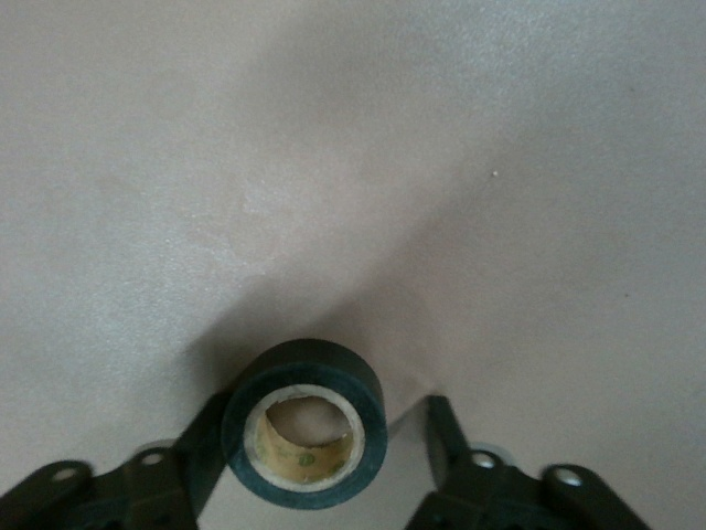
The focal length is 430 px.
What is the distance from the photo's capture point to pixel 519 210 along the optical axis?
5.24 inches

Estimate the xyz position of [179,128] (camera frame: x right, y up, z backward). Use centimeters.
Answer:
(-5.3, 4.2, -12.7)

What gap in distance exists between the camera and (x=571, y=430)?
149mm

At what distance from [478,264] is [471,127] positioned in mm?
42

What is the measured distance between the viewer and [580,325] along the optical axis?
0.141 meters

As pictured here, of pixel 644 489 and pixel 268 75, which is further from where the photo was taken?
pixel 644 489

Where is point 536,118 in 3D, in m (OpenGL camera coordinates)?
(0.054, 0.045, -0.127)

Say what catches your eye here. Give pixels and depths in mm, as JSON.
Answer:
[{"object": "black tape roll", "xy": [303, 364], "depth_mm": 124}]

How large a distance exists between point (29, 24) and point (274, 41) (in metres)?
0.069

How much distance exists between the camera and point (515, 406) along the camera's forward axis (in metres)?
0.147

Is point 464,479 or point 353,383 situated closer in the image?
point 464,479

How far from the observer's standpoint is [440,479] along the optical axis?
12.5 centimetres

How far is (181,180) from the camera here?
0.131 meters

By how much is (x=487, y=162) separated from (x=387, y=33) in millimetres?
47

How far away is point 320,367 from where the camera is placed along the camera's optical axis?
0.406ft

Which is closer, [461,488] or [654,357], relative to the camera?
[461,488]

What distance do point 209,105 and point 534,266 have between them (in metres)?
0.112

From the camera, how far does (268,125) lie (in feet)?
0.418
